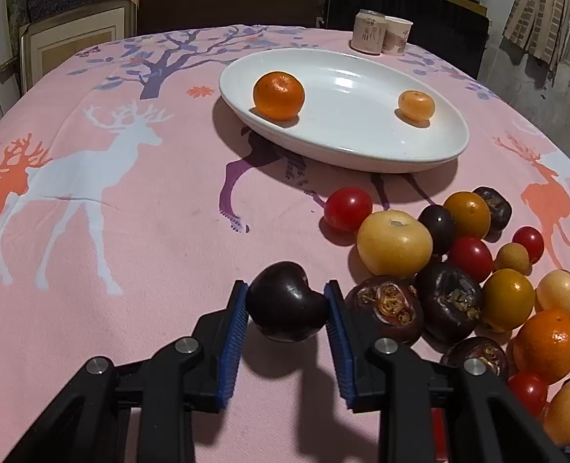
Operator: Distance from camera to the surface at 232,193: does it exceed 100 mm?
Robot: Yep
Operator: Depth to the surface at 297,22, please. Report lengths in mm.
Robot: Approximately 1147 mm
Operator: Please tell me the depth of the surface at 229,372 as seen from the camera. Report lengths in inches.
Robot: Approximately 3.1 in
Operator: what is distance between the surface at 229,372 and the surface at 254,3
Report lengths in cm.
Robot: Approximately 144.3 cm
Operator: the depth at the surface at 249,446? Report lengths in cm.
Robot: Approximately 10.1 cm
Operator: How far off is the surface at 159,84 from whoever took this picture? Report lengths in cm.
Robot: Approximately 31.9 cm
